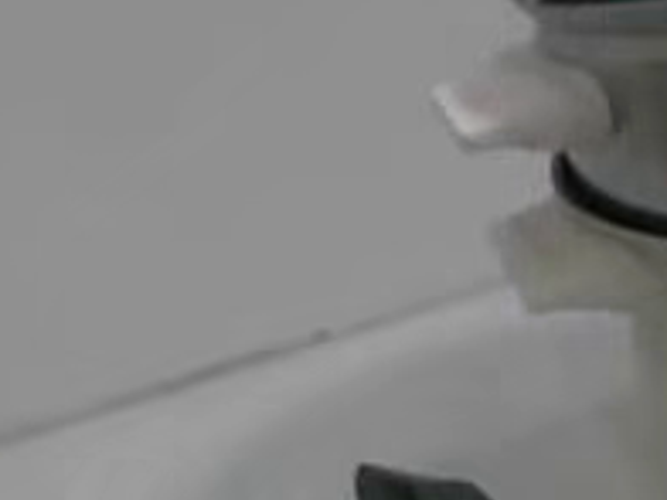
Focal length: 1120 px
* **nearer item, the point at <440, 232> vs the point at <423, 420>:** The point at <423, 420>.
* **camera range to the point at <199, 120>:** 69.3 centimeters.
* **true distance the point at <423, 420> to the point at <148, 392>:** 20.9 centimeters.
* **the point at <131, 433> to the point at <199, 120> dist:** 19.8 centimeters.
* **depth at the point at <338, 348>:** 72.0 centimeters.
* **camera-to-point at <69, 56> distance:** 67.0 centimeters.
